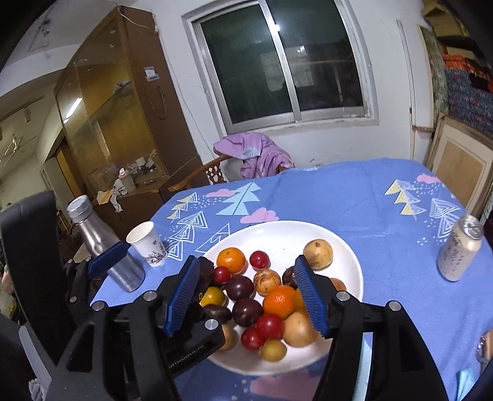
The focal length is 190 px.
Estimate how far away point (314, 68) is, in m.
0.984
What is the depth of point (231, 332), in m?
0.194
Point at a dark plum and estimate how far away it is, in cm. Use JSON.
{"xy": [239, 287], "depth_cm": 24.0}
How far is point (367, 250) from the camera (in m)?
0.263
